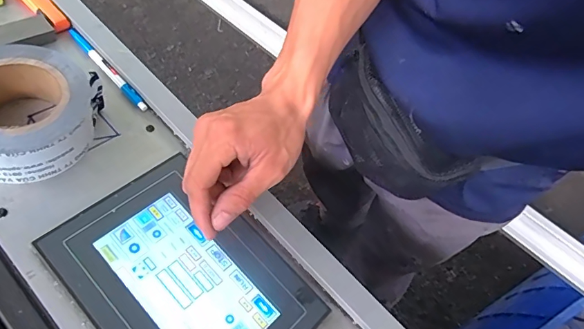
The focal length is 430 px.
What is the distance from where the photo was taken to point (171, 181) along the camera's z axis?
0.41m

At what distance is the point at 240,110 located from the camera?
1.182 ft

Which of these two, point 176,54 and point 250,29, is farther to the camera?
point 176,54

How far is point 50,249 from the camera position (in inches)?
13.58

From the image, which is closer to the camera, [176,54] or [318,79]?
[318,79]

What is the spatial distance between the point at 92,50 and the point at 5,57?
99 millimetres

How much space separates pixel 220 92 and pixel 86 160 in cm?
120.0

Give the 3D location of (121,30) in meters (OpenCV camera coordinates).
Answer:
(-0.672, -0.529, 1.643)

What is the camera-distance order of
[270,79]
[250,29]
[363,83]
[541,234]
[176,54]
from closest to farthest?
[270,79] → [363,83] → [541,234] → [250,29] → [176,54]

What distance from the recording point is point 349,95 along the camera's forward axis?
51.8cm

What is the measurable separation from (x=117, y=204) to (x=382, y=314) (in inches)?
10.40

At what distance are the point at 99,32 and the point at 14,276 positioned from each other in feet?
0.96

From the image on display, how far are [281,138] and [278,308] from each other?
0.15 m

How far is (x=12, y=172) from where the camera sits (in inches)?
14.22

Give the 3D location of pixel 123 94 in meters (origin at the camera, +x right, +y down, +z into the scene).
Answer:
(-0.188, -0.078, 0.465)

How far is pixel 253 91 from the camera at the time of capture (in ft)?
5.25

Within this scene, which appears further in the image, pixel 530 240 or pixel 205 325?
pixel 530 240

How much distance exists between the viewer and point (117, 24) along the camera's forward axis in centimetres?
165.3

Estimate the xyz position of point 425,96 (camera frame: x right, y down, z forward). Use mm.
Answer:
(127, -66, 430)

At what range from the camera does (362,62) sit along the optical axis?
0.51 metres

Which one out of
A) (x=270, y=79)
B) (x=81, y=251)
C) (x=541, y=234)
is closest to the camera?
(x=81, y=251)

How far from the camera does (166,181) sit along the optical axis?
0.41 m

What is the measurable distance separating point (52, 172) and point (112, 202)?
6.5 cm
